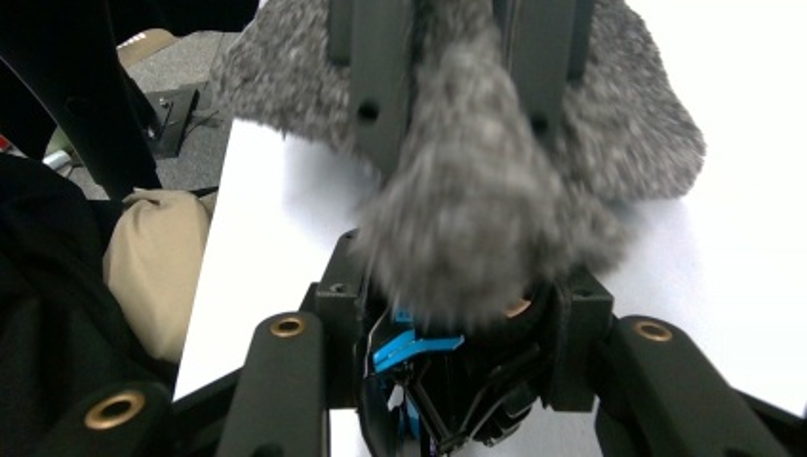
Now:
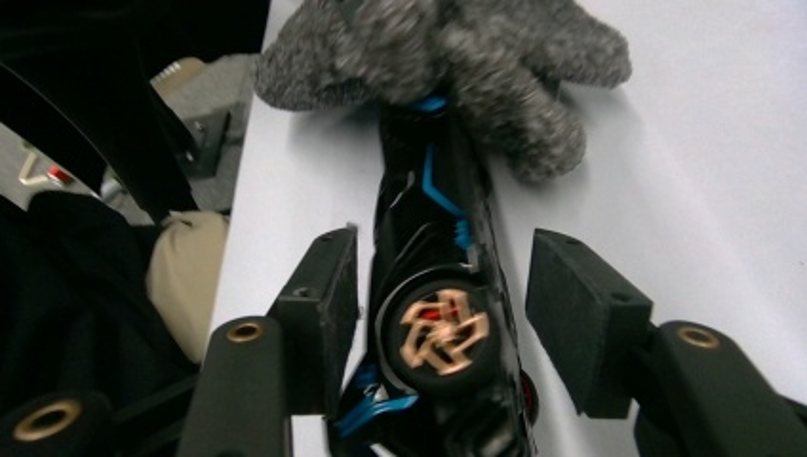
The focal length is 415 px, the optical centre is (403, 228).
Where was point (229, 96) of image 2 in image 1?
[198, 73]
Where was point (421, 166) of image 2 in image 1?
moved
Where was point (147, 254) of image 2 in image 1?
[107, 233]
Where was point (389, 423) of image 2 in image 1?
moved
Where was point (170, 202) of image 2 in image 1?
[132, 179]
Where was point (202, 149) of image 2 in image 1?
[165, 126]
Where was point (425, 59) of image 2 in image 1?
moved
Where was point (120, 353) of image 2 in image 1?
[70, 345]
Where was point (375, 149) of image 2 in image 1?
hidden
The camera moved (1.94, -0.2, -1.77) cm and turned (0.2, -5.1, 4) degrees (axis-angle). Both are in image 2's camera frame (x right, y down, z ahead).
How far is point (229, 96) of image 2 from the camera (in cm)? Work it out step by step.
Match in image 1: (198, 73)
Lens distortion: small
With the camera's turn undone = (198, 73) rotated by (-0.2, 5.1, -4) degrees = (233, 94)
Disparity in x = 233 - 229 = 4 px, too small to triangulate
Estimated depth ≈ 145.8 cm
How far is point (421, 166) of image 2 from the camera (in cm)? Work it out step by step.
Match in image 1: it moved, so can't triangulate
Estimated depth ≈ 12.5 cm
